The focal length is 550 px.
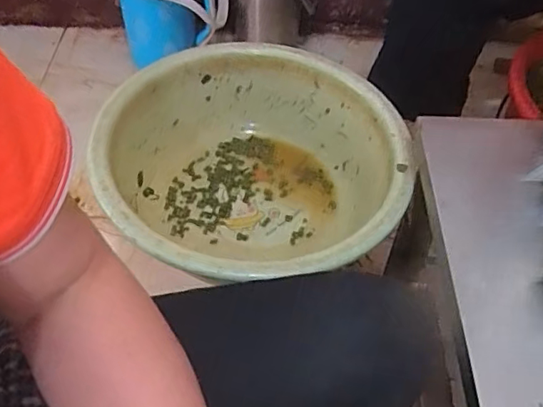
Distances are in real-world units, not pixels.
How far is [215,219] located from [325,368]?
0.39 meters

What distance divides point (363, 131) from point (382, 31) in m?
0.80

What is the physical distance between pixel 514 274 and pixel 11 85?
1.507ft

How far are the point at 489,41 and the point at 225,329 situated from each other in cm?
119.3

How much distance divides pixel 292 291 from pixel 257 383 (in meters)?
0.08

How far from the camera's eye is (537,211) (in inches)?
22.74

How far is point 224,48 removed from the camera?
802 mm

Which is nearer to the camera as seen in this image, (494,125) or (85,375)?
(85,375)

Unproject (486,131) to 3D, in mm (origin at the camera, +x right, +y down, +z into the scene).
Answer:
(246, -84, 635)

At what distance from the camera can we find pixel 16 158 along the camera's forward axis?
0.28 meters

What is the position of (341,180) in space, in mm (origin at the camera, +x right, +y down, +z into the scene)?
(104, -35, 823)

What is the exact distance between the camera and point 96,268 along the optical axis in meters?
0.38

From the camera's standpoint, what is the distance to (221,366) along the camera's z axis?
436 millimetres

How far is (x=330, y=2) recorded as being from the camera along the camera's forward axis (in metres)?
1.50

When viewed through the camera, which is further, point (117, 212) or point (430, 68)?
point (430, 68)

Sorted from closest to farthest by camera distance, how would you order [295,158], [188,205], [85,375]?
1. [85,375]
2. [188,205]
3. [295,158]

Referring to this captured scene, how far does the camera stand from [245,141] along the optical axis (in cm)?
87.9

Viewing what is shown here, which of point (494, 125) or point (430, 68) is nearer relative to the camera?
point (494, 125)

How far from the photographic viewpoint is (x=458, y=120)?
645 millimetres

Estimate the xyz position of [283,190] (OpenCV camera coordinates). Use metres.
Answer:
(0.018, -0.020, 0.813)

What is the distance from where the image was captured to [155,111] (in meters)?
0.78

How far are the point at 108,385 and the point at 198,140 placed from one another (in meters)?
0.54

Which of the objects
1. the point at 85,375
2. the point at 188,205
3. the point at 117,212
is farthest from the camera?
the point at 188,205
